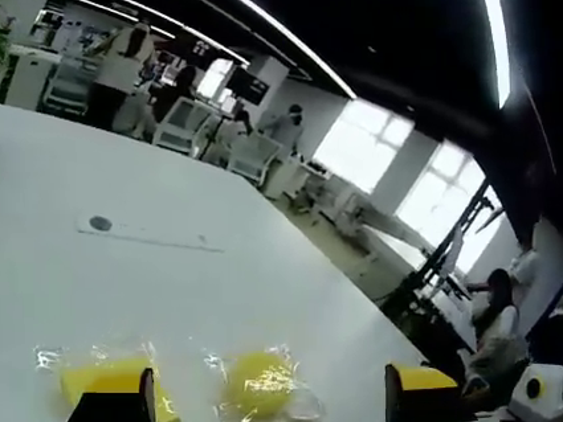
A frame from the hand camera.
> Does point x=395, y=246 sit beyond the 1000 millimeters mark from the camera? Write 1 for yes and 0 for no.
1
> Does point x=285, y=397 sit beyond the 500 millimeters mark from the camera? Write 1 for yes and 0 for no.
0
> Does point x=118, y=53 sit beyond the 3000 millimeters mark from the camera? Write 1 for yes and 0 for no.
0
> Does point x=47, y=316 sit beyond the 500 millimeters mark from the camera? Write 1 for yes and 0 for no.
0
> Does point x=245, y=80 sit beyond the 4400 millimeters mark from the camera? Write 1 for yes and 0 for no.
0
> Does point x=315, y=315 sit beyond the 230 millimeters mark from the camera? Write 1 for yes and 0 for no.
1
